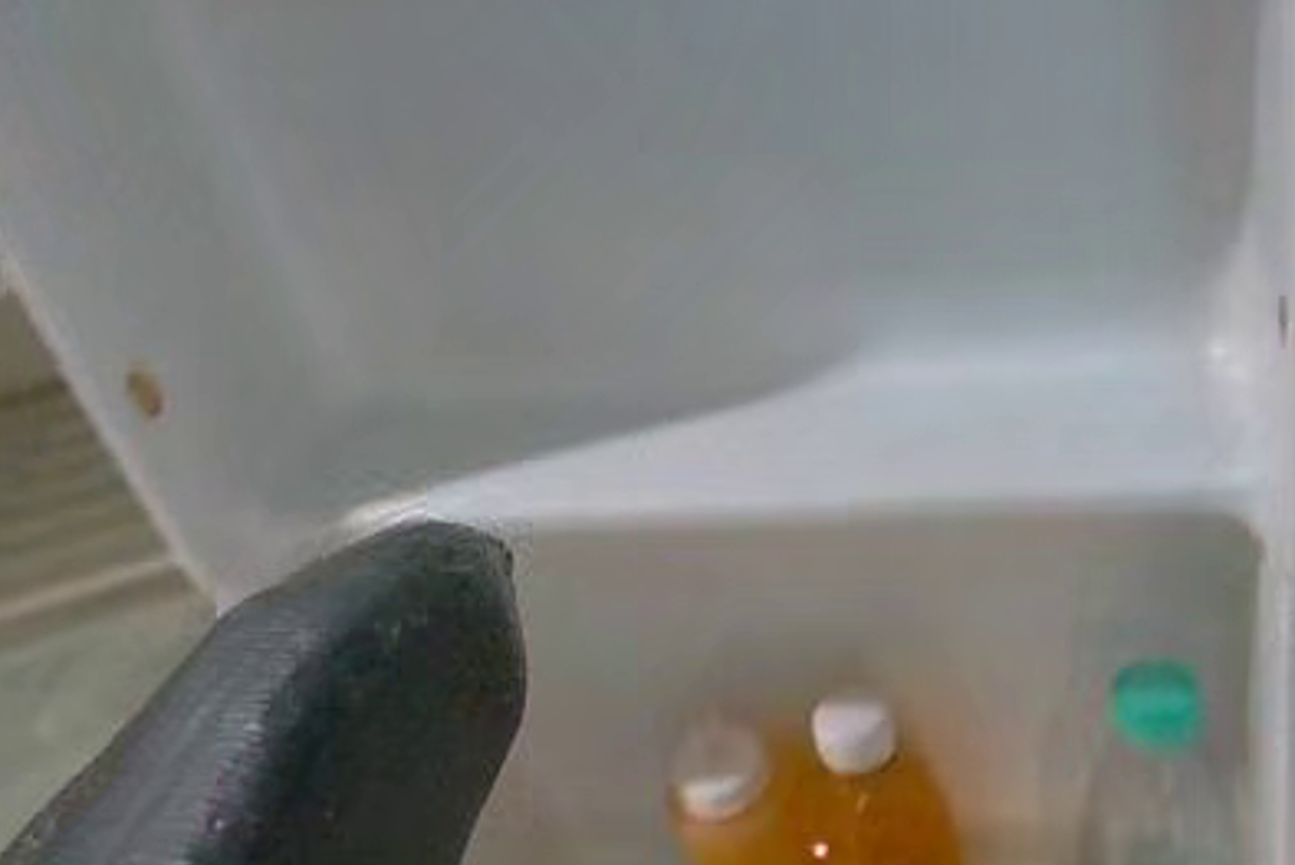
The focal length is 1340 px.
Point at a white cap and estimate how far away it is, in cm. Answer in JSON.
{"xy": [852, 721], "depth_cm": 52.2}
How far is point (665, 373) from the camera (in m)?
0.461
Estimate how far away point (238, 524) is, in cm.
45.7
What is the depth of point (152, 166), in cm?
42.0
